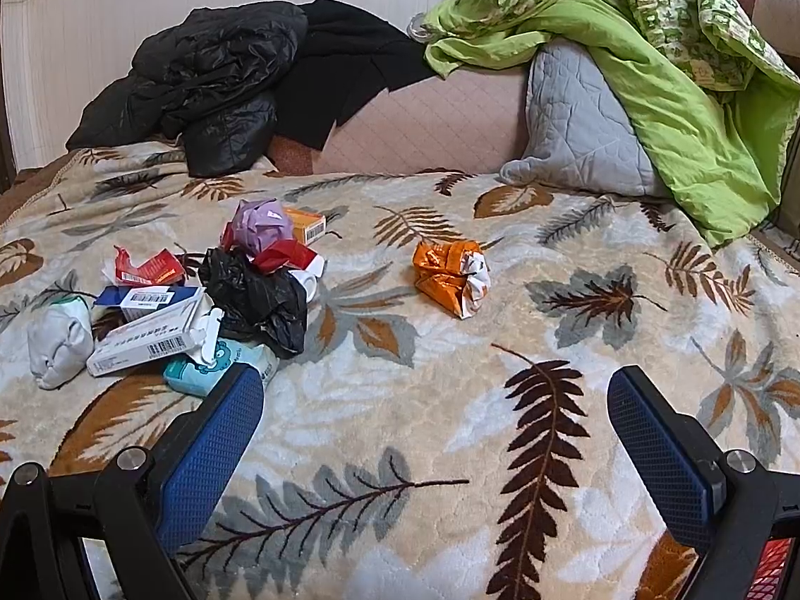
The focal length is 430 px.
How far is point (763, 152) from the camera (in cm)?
60.5
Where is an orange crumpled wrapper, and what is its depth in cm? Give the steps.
Position in the image: (453, 274)
Edges: (450, 241), (451, 313)
Apparent span = sqrt((451 - 450)^2 + (313 - 241)^2) = 72 px
Actual span: about 6.5 cm
Distance = focal length * actual span / apparent span = 430 * 6.5 / 72 = 38.8 cm
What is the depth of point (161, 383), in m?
0.265
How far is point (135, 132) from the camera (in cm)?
64.5
